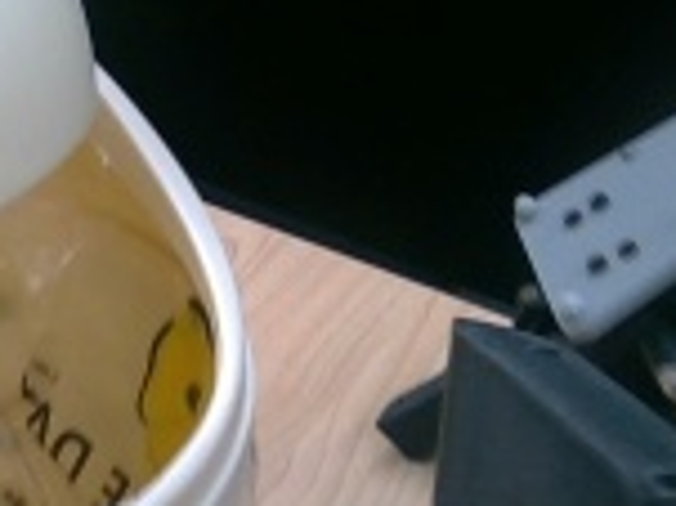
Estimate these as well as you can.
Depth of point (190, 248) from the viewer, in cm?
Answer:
About 18.1 centimetres
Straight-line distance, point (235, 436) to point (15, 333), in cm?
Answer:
About 8.6 centimetres
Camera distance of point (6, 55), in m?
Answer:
About 0.133 metres
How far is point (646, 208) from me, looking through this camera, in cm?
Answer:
About 25.7 centimetres
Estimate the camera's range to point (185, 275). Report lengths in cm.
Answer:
About 20.3 centimetres
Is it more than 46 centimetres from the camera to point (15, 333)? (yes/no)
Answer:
No
